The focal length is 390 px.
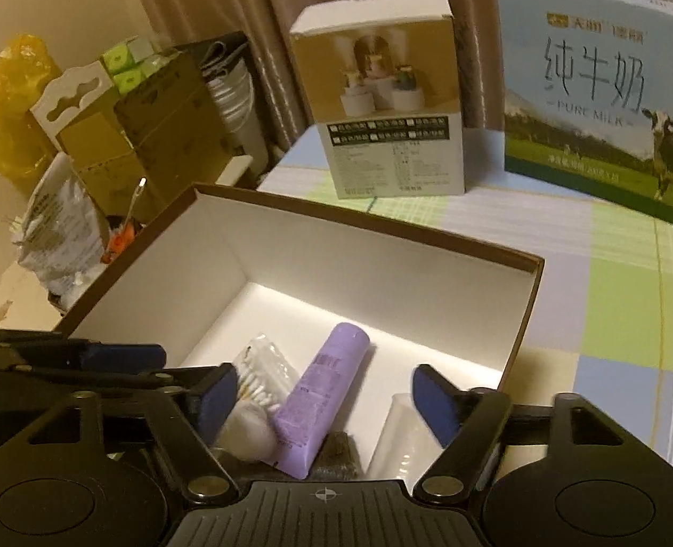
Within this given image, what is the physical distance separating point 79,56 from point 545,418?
5.784ft

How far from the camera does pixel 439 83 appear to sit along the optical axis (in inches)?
11.46

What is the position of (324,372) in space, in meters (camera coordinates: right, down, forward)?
(-0.007, 0.064, 0.254)

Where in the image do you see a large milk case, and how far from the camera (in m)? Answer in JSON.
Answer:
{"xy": [625, 99], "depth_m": 0.246}

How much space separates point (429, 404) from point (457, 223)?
27.0 cm

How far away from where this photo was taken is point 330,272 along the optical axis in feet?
0.894

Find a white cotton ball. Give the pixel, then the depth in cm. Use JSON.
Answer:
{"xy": [249, 432], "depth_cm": 21.8}

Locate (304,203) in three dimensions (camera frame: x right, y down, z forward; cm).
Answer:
(-1.9, -4.1, 23.3)

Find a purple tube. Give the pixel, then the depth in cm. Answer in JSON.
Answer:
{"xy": [321, 403], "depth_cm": 24.1}

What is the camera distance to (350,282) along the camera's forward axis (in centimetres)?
26.8

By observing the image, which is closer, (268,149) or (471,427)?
(471,427)

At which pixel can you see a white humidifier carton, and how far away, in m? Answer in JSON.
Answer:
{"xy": [393, 104], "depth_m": 0.316}

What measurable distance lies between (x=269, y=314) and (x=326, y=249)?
10.6cm

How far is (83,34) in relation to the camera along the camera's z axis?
114.3 centimetres

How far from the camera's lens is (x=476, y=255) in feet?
0.614

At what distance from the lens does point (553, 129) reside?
31.4cm

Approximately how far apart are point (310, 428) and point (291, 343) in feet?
0.297

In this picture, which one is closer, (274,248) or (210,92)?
(274,248)

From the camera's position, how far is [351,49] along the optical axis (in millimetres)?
283

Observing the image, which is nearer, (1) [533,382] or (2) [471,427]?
(2) [471,427]

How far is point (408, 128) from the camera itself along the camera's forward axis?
33.1 cm
